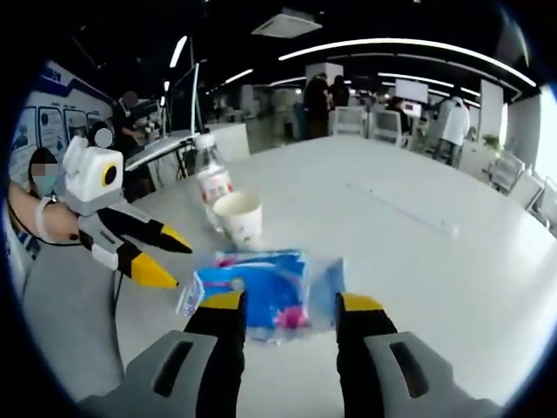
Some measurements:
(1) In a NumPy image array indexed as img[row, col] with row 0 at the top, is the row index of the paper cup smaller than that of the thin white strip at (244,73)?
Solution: no
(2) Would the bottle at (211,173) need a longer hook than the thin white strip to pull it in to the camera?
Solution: no
